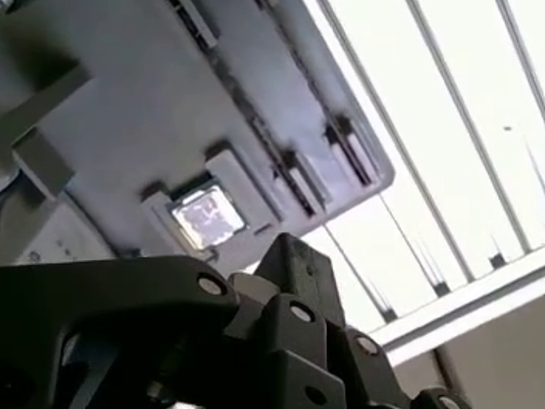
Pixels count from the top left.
- the square silver processor chip_width: 1.4 inches
- depth to the square silver processor chip: 14.2 inches
